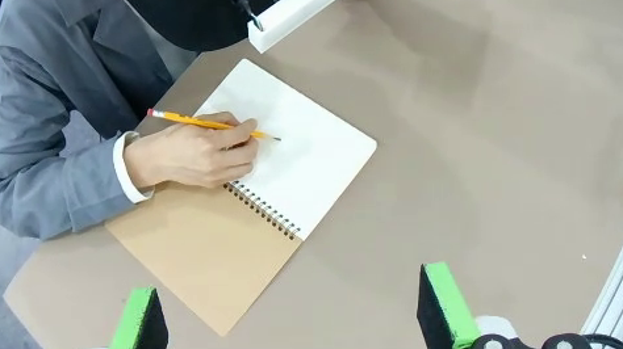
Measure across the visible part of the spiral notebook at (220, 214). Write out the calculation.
Physical size ≈ 28.0 cm
Opposite edges: (165, 283), (311, 101)
Size in the image = √((311 - 165)² + (283 - 101)²) = 233 px
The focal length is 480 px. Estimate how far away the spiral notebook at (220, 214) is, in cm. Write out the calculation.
Depth = focal length · physical size / size in the image = 480 · 28.0 / 233 = 57.7 cm
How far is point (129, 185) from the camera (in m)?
0.530
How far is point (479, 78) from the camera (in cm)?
54.3
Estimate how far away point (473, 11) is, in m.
0.576
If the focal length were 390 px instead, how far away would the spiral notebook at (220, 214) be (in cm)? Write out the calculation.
Depth = focal length · physical size / size in the image = 390 · 28.0 / 233 = 46.9 cm
